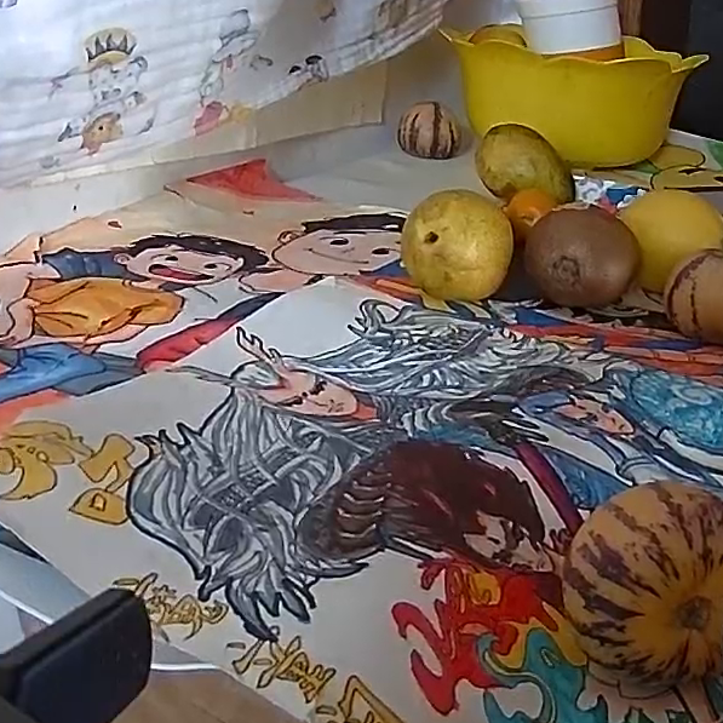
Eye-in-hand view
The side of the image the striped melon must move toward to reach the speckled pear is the left.
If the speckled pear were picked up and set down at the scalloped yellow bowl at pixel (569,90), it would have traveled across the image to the right.
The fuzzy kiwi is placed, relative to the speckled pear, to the right in this shot.
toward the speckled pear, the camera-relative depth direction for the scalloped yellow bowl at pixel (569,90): closer
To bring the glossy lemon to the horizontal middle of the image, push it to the left.
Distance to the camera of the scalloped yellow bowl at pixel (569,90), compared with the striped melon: farther.
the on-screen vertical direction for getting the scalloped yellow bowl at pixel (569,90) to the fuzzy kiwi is down
